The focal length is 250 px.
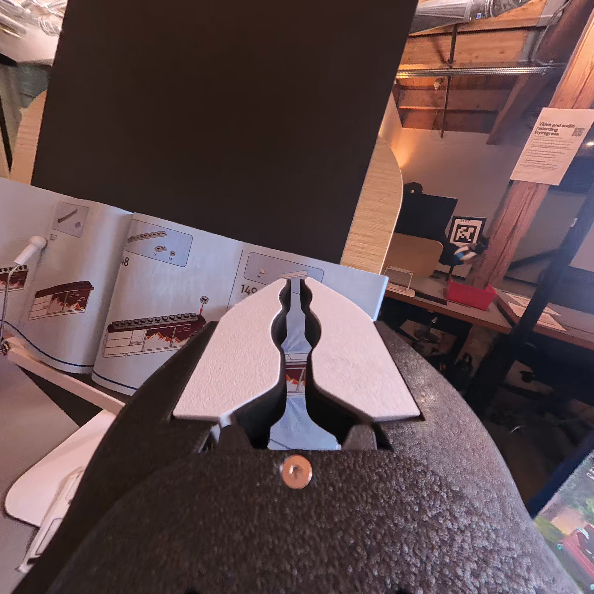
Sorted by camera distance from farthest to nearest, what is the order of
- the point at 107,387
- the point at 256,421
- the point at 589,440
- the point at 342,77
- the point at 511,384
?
the point at 511,384
the point at 589,440
the point at 107,387
the point at 342,77
the point at 256,421

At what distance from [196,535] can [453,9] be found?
3255 mm

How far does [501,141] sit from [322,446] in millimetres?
7089

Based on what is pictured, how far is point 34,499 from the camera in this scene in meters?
0.240

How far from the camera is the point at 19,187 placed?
21.4 cm

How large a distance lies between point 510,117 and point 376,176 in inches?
226.33

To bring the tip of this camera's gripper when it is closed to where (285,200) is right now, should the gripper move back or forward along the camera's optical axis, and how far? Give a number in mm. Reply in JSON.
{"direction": "forward", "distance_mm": 19}

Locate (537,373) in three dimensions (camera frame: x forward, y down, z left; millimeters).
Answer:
(1437, 440, -1387)

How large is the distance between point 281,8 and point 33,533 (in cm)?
46.1

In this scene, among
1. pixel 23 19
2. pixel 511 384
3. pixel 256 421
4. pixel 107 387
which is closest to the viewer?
pixel 256 421

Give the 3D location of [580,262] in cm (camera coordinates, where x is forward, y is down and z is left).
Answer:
(159.4, -22.3, -181.1)

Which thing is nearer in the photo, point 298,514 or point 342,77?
point 298,514

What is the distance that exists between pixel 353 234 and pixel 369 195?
0.081 ft

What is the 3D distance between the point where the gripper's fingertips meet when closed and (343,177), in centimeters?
7.3

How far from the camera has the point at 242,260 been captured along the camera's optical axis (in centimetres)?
16.9

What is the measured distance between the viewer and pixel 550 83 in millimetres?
2997

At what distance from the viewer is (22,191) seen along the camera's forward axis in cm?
21.3

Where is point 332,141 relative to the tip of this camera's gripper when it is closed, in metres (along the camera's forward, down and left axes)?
(0.012, -0.089, -0.023)

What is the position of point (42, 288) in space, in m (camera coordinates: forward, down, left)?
(0.201, -0.007, 0.205)

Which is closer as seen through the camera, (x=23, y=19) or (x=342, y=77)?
(x=342, y=77)

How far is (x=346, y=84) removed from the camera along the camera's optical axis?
0.154 metres

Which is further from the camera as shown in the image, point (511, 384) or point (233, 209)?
point (511, 384)

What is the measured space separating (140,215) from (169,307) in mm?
67

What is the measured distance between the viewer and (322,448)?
0.156 m

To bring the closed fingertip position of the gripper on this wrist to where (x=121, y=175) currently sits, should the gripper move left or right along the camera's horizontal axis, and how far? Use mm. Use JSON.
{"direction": "left", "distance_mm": 137}

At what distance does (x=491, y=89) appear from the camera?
4.270 meters

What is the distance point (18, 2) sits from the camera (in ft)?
10.342
